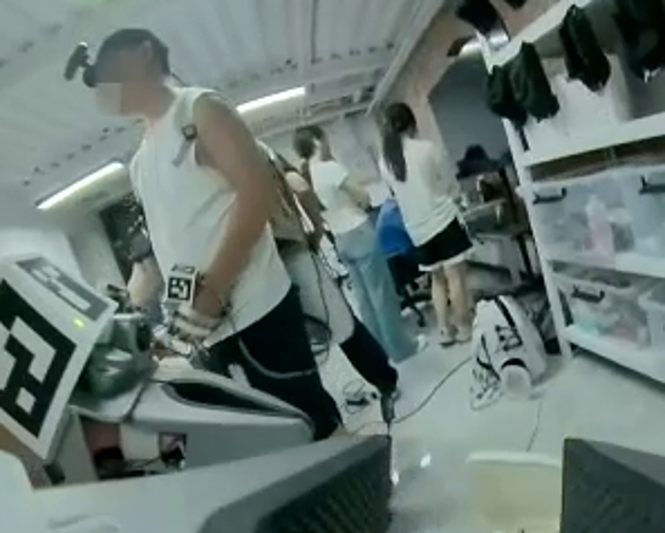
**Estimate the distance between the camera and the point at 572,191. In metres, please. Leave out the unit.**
0.889

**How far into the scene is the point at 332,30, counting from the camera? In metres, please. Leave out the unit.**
3.195

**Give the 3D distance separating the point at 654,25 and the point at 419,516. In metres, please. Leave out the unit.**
1.600

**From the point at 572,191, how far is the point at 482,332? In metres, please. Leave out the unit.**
0.760

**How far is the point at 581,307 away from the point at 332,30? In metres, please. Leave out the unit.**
3.492

